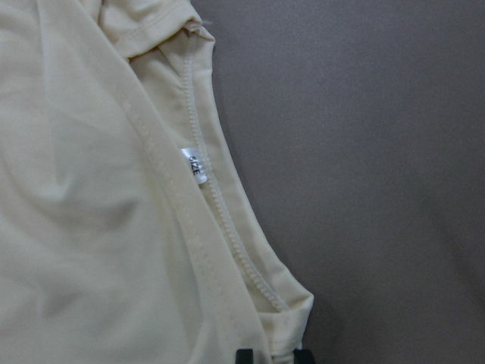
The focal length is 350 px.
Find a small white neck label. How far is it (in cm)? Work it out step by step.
Location: (195, 164)
Endpoints: (188, 148), (205, 182)
Span in the image = √((205 − 188)² + (182 − 148)²) = 38 px
True span ≈ 2.1 cm
Distance from the camera = focal length × true span / span in the image = 350 × 2.1 / 38 = 19.3 cm
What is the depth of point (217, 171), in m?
0.181
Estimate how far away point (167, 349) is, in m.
0.157
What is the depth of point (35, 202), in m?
0.179
